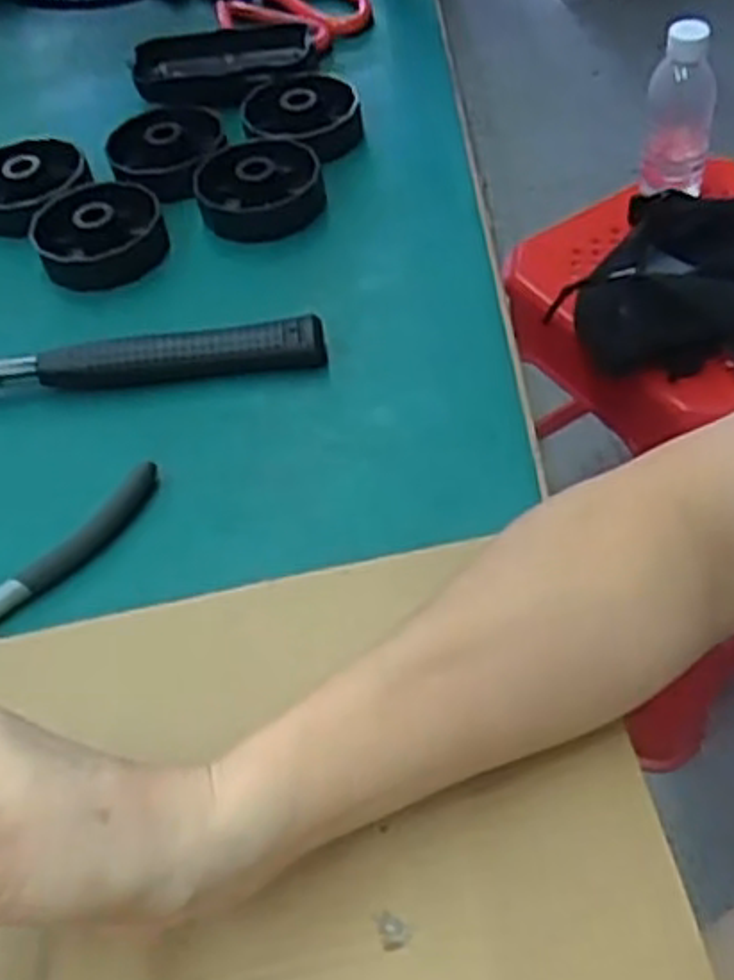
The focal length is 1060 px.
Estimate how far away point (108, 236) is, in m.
0.550
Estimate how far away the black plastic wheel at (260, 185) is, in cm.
57.6
